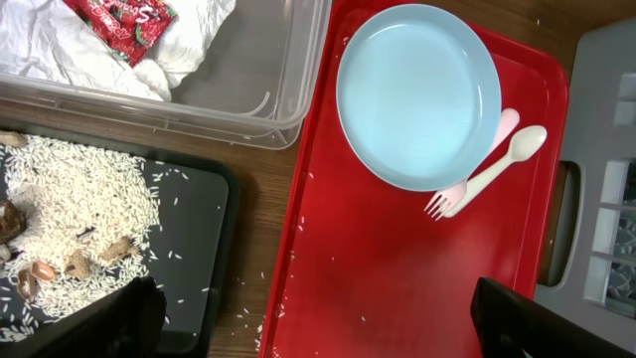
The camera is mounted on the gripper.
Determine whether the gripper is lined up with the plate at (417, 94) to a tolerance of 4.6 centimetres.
No.
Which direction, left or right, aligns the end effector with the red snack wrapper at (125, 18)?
Pretty sure it's left.
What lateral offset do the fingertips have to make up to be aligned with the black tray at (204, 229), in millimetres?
103 millimetres to the left, approximately.
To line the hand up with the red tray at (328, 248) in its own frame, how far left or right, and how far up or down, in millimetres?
It's 10 millimetres to the right and 128 millimetres down.
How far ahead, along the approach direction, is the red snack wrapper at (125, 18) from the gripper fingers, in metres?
About 0.212 metres along the axis.
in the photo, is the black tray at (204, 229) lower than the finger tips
No.
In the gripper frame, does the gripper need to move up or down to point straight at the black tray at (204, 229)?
Shift down.
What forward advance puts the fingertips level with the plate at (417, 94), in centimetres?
27.2 centimetres in the pointing direction.
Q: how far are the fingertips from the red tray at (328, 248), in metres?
Estimated at 0.226 metres.
